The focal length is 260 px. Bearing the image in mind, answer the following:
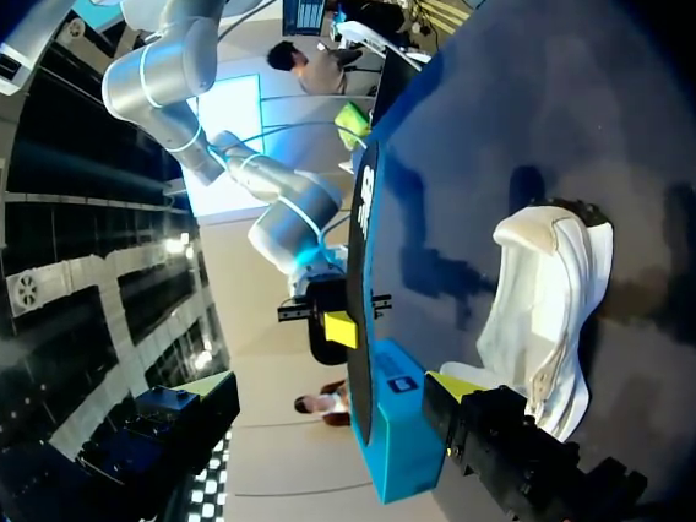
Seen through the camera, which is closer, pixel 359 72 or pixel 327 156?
pixel 359 72

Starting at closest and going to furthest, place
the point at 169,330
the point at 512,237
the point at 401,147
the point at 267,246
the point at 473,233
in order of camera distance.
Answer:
the point at 512,237 → the point at 473,233 → the point at 267,246 → the point at 401,147 → the point at 169,330

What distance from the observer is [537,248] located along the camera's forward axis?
0.465ft

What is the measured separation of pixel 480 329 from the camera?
0.352 m

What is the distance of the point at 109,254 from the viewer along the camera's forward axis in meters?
3.001

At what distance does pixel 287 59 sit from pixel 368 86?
0.607 m

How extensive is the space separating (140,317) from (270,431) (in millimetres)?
3754

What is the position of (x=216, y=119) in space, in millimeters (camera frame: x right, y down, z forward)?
(-877, -992, 1420)

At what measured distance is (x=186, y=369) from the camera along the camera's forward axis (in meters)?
5.077

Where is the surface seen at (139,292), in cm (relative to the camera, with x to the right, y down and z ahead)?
(-401.0, 53.4, 378.0)

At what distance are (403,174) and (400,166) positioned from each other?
1.14 inches

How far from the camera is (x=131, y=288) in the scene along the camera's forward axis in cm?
356.7

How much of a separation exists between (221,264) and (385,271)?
191.3 centimetres

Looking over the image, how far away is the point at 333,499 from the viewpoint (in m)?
1.320

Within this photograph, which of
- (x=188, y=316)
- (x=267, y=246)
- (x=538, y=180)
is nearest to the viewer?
(x=538, y=180)

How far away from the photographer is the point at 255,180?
0.462 m

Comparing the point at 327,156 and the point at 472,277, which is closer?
the point at 472,277

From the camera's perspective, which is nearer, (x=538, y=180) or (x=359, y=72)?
(x=538, y=180)

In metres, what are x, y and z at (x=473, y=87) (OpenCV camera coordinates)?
(0.188, -0.257, 0.286)

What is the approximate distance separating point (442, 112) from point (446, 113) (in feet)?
0.042

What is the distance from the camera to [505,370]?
209 mm

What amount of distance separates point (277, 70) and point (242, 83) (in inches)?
13.24

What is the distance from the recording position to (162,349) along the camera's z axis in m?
4.265
